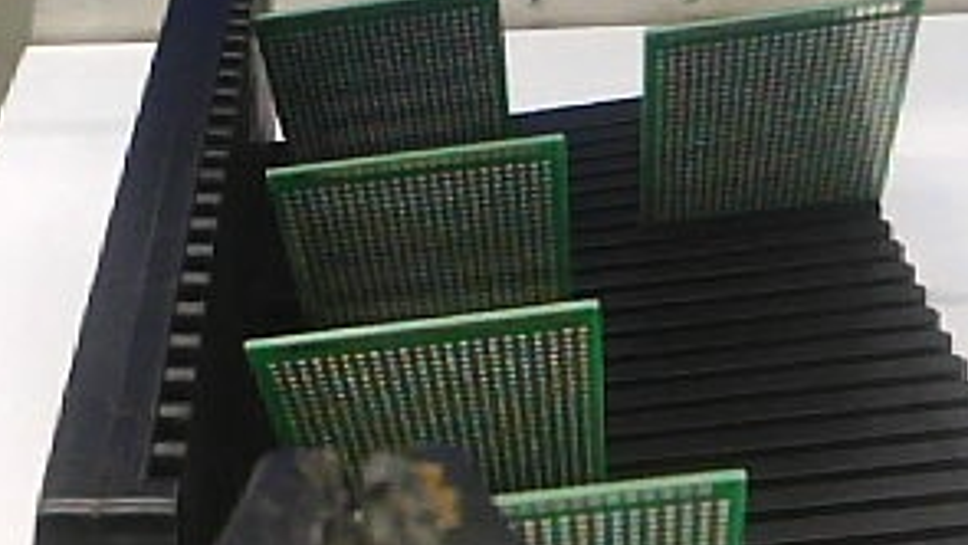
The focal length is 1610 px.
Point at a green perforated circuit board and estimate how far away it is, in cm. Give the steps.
Pixel: (438, 231)
Edge pixels: (285, 250), (569, 216)
Size in the image = √((569 - 285)² + (250 - 216)²) = 286 px
Physical size ≈ 6.0 cm
Distance from the camera = focal length · physical size / size in the image = 1610 · 6.0 / 286 = 33.8 cm
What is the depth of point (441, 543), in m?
0.11
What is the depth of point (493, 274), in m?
0.35
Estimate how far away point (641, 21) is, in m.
0.60
